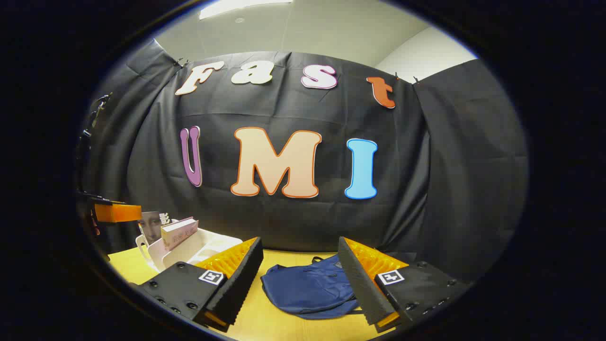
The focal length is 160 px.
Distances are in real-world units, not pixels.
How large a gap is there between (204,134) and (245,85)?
0.338 metres

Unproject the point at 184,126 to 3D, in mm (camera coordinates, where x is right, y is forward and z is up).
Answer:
(-603, 549, 277)

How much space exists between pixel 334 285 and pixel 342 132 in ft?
2.150

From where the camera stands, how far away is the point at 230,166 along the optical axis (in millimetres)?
587

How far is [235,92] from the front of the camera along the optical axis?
0.579 m

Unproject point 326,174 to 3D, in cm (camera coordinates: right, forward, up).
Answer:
(9.4, 61.9, 0.0)

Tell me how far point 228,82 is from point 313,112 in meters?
0.493

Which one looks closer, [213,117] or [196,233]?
[196,233]

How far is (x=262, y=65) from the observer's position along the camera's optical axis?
59.5 cm

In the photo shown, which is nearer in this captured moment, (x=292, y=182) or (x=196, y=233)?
(x=196, y=233)

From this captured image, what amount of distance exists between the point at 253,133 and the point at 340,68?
645 millimetres

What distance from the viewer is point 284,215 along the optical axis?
2.026 feet

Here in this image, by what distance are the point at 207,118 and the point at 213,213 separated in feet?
1.708

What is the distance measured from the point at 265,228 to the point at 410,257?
894 mm

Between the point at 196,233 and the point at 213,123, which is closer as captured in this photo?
the point at 196,233

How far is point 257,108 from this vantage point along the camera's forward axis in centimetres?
58.8

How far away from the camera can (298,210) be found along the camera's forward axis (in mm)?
616

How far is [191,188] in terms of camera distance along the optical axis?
0.587 meters

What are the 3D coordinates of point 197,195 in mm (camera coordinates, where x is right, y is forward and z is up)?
(-515, 594, -114)

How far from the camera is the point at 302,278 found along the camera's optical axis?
0.359m

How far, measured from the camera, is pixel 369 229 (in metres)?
0.641
